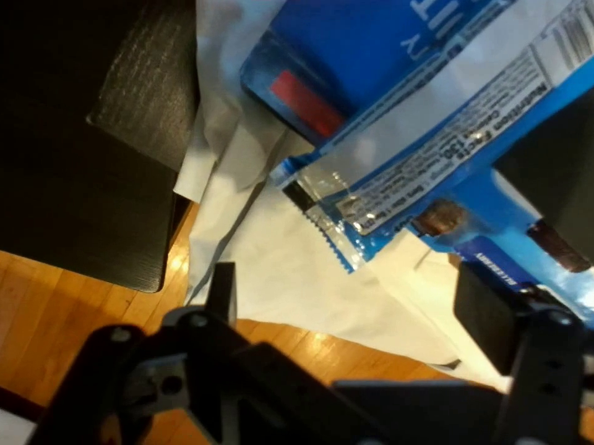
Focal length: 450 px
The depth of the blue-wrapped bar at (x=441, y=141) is 15.4 cm.
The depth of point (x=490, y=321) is 14.2 cm.
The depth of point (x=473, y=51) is 14.7 cm.
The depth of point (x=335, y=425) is 7.4 cm.
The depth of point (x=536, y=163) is 16.7 cm.
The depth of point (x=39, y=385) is 129.1 cm.
